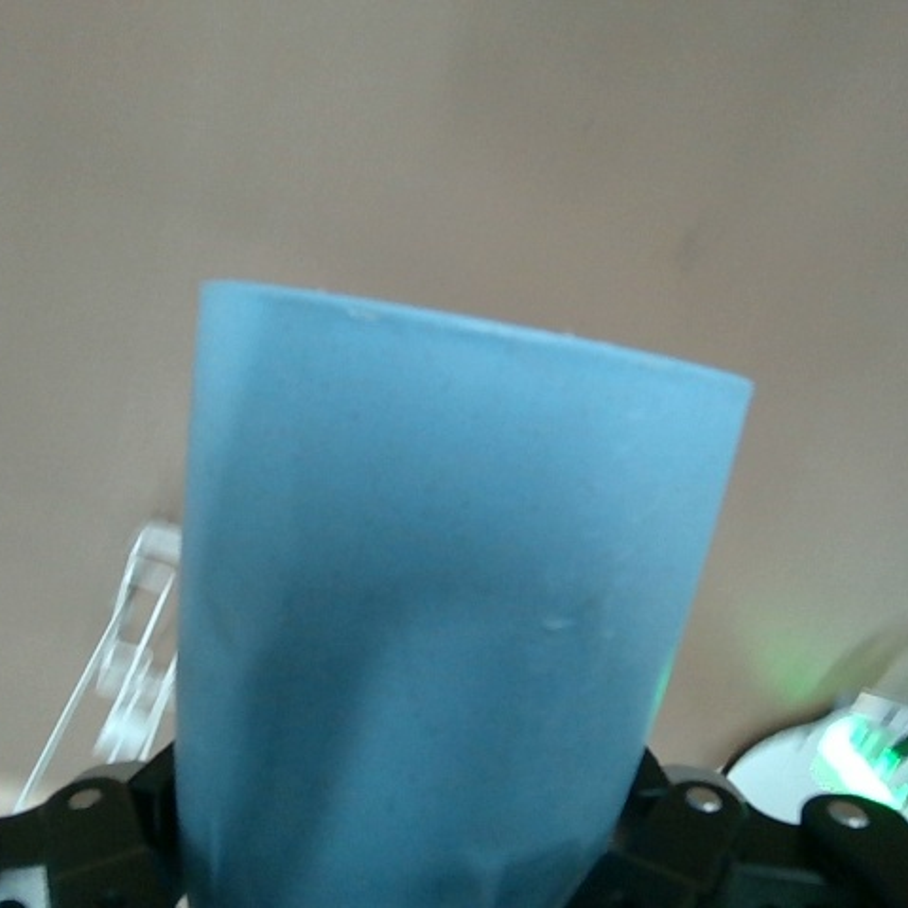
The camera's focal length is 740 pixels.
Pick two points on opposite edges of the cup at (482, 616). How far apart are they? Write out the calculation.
Real span ~ 6.8 cm
Edge pixels: (182, 592), (679, 633)
Span in the image = sqrt((679 - 182)**2 + (633 - 592)**2) = 499 px
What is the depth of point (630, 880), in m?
0.086
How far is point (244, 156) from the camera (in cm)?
40.8
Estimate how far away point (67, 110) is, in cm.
39.1
